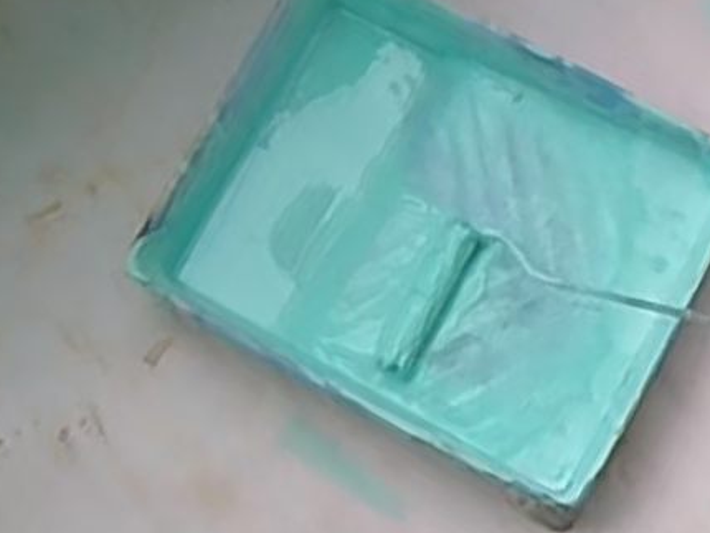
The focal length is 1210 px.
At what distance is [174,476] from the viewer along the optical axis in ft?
2.760

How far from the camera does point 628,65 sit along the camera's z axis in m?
0.867

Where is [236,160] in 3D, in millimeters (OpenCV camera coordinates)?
(-81, -72, 837)

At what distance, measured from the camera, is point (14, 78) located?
0.901 metres

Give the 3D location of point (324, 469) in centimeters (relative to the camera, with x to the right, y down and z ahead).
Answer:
(-2.1, 14.0, 83.3)

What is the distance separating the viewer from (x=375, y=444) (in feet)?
2.736

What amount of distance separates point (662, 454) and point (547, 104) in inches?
9.85

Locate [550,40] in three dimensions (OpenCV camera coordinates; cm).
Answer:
(14.1, -16.3, 87.7)

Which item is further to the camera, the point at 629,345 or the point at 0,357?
the point at 0,357

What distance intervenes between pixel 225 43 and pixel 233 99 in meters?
0.088

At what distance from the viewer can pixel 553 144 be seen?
83.3cm

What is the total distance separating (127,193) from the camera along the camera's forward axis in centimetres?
87.9

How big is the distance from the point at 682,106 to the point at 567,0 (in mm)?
113

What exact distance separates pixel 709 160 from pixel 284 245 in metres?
0.291

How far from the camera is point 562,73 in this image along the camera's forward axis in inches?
31.95

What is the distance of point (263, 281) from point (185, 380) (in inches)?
3.56

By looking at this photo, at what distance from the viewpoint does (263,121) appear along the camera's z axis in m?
0.840

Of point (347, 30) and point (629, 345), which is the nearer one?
point (629, 345)

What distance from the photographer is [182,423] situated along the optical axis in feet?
2.781

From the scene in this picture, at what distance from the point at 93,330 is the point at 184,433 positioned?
99 mm
